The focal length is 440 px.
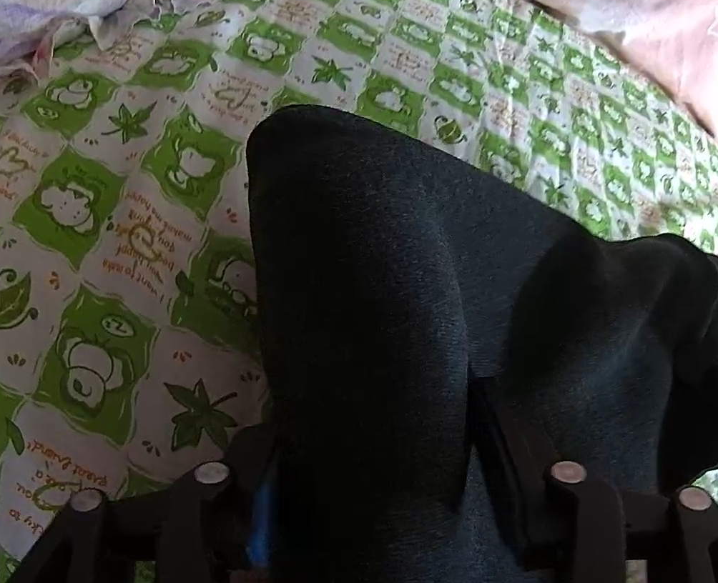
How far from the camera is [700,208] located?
0.35 meters

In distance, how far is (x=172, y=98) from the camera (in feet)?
0.60

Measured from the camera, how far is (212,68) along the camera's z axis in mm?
200

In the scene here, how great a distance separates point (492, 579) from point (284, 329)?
3.38 inches

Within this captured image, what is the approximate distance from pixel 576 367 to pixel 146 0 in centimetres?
29.1

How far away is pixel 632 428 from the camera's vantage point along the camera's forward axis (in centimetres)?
13.1

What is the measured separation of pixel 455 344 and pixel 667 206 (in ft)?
1.19

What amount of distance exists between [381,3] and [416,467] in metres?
0.33

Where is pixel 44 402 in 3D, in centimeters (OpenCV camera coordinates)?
(-10.2, 3.6, 11.3)

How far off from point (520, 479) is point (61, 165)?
193mm

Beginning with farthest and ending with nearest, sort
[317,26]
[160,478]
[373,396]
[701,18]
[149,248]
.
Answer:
[701,18] > [317,26] > [149,248] > [160,478] > [373,396]

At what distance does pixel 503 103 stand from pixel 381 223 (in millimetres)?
230

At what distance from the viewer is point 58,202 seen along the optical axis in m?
0.14

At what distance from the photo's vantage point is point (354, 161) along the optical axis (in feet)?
0.38

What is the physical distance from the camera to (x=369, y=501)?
0.09m

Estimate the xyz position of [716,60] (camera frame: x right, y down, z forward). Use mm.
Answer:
(417, -271, 335)

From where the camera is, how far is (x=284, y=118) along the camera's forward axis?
0.435ft

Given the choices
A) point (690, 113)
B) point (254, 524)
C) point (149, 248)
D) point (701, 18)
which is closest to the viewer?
point (254, 524)

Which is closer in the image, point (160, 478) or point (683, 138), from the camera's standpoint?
point (160, 478)

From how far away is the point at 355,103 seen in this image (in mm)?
228

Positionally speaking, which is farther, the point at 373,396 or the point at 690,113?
the point at 690,113

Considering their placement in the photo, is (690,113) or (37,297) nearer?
(37,297)

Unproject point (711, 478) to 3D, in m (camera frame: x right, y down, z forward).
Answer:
(0.236, 0.131, 0.208)
